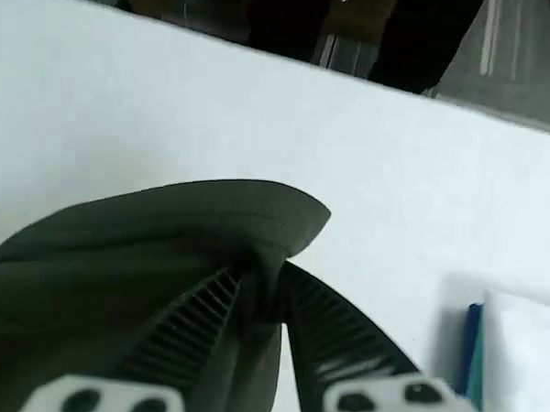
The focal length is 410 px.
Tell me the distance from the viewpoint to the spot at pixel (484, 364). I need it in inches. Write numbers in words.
Ten inches.
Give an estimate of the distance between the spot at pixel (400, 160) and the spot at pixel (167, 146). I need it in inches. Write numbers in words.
Seven inches.
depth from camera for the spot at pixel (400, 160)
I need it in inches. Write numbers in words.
Thirteen inches.
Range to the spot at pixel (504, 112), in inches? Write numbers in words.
Forty-six inches.
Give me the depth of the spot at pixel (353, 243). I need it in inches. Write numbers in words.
Twelve inches.
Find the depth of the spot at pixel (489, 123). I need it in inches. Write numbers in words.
Fourteen inches.
